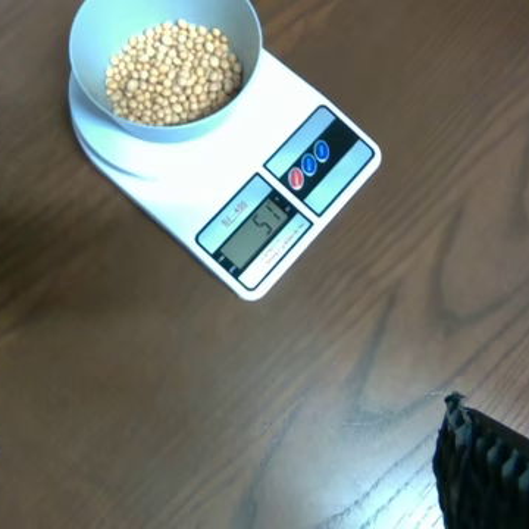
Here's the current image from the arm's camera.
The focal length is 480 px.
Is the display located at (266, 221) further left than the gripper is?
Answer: No
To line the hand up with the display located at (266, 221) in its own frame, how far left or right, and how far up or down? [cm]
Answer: 3.6 to the right; 4.9 down
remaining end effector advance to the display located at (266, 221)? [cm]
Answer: 24.8
